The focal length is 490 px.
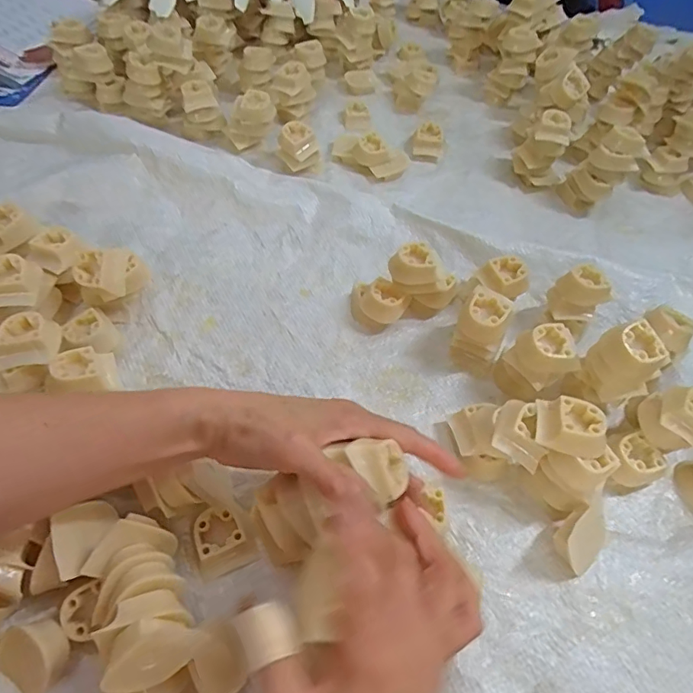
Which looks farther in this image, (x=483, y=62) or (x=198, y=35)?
(x=483, y=62)

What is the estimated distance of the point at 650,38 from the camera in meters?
0.63

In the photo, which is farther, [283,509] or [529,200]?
[529,200]

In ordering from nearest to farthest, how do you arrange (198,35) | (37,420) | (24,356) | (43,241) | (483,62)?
(37,420)
(24,356)
(43,241)
(198,35)
(483,62)

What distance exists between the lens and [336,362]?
41.6 centimetres

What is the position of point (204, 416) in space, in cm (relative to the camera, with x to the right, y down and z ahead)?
(-7.9, 3.9, 26.8)

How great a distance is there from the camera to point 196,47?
0.60m

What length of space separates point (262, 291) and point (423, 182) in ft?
0.79

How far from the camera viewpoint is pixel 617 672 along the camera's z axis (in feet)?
0.99

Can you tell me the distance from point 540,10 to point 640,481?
2.026ft

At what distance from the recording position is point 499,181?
571 mm

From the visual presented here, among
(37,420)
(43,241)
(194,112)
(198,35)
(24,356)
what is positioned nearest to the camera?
(37,420)

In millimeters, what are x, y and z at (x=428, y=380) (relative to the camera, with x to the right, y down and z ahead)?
(70, 29, 415)

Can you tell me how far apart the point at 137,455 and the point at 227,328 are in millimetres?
180

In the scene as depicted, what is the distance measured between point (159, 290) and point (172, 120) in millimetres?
264

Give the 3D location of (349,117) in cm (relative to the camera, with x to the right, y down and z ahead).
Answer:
(0.4, -29.1, 61.7)

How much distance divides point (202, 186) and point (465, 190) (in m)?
0.29

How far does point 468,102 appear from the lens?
67.6cm

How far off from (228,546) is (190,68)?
1.689 feet

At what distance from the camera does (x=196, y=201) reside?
0.49 m

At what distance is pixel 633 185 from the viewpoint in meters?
0.59

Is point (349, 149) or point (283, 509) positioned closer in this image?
point (283, 509)

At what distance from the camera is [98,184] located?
48.6 centimetres
